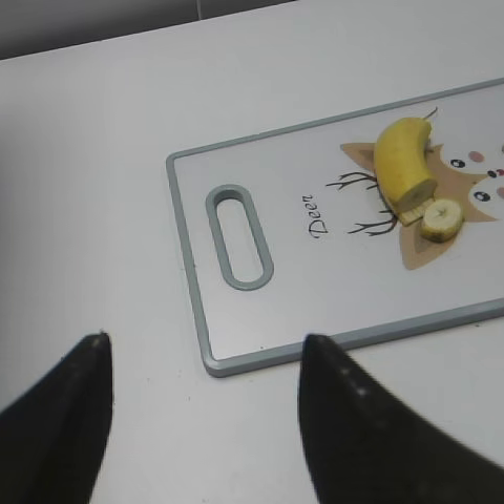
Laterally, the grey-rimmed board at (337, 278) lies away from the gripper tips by 9.8 centimeters to the right.
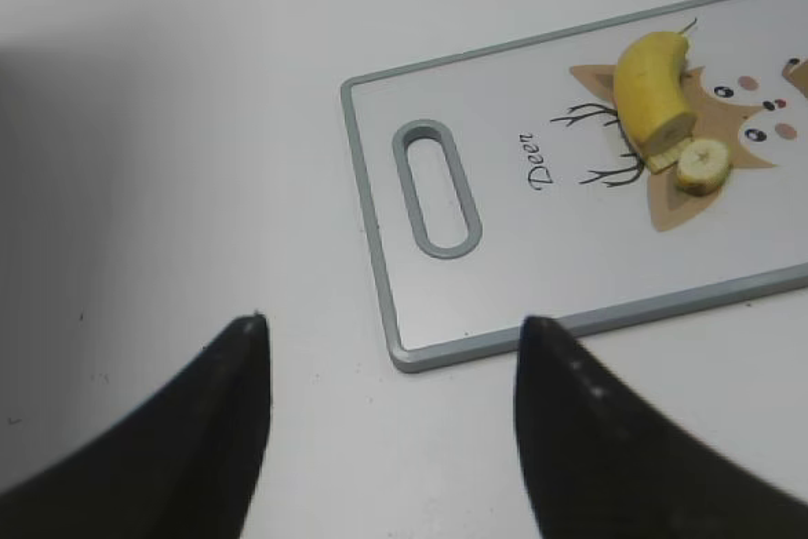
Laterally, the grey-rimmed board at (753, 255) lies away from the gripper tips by 18.9 centimeters to the right.
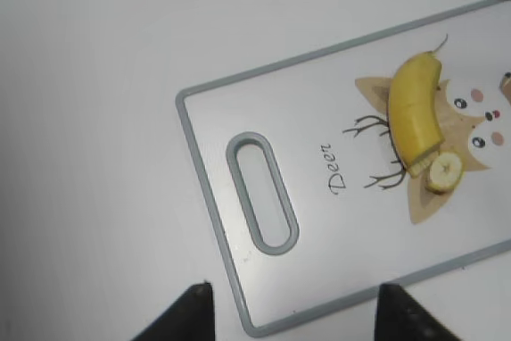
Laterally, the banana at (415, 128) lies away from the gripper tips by 9.6 centimeters to the right.
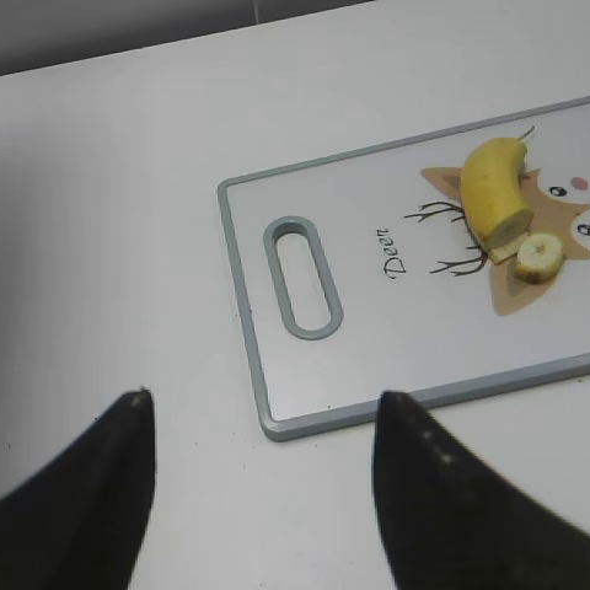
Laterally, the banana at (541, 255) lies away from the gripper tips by 17.6 centimeters to the right.
